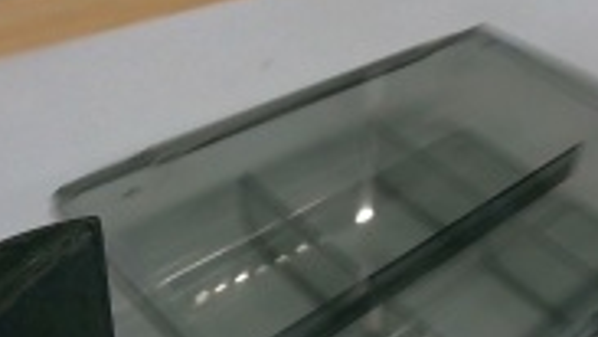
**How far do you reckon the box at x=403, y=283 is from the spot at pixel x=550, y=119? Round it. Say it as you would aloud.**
nine centimetres

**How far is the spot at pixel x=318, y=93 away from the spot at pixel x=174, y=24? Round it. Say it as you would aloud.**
fifteen centimetres

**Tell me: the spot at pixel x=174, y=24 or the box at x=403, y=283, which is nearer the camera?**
the box at x=403, y=283

